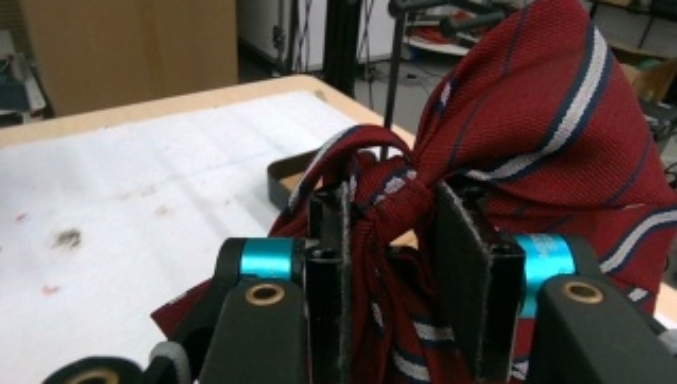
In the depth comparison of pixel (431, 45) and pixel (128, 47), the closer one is pixel (128, 47).
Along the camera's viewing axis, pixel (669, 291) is 0.38 m out.
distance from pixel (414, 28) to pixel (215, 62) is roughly 1.37 m
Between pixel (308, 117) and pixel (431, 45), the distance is 2.36 m.
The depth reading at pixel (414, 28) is 2.83 m.
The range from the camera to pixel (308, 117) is 0.58 m.
